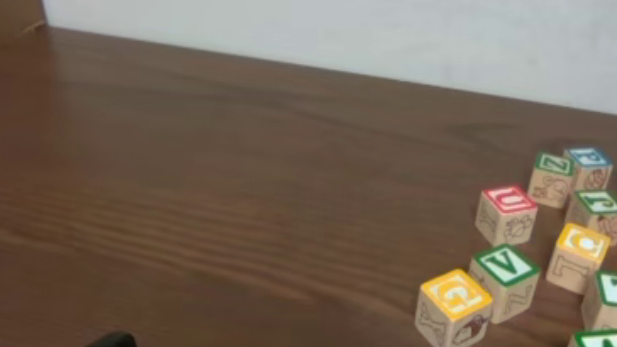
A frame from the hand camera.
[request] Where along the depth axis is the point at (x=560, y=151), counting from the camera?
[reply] 48.3 centimeters from the camera.
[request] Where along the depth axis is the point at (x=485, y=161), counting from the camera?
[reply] 46.7 centimeters from the camera.
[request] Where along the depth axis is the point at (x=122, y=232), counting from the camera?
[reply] 38.7 centimeters from the camera.
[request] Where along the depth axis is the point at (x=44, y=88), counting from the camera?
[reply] 57.6 centimeters from the camera.
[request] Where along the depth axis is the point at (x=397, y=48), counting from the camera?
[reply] 60.3 centimeters from the camera.
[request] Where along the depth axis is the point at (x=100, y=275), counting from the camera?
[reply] 35.4 centimeters from the camera.
